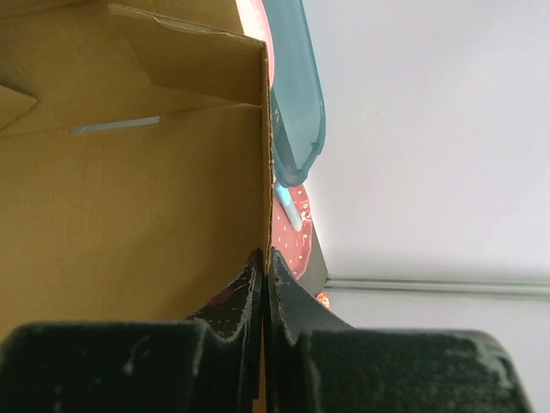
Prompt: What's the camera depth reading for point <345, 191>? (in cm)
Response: 70.5 centimeters.

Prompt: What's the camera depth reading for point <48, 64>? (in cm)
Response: 18.9 centimeters.

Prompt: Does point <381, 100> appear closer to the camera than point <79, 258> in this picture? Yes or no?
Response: No.

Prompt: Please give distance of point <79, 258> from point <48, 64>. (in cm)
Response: 11.1 centimeters.

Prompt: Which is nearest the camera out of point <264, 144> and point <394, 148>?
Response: Point <264, 144>.

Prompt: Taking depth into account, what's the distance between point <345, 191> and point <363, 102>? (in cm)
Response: 19.0 centimeters.

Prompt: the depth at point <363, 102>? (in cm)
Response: 58.7 centimeters.

